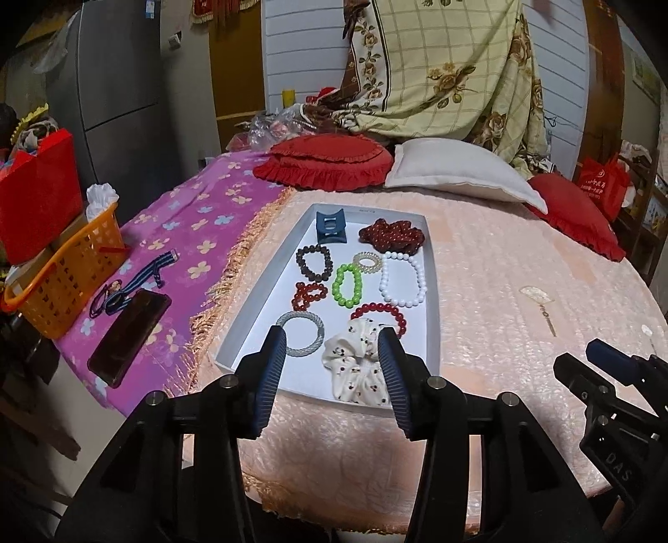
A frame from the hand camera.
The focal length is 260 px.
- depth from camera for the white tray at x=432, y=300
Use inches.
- It's 11.6 in away.
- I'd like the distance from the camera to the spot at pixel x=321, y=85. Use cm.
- It's 103.6 cm away.
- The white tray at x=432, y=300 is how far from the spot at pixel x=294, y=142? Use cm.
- Approximately 56.9 cm.
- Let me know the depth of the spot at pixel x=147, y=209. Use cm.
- Around 58.2 cm.
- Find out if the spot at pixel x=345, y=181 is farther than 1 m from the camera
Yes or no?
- no
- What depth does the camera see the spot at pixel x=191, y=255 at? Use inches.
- The depth is 16.1 in.
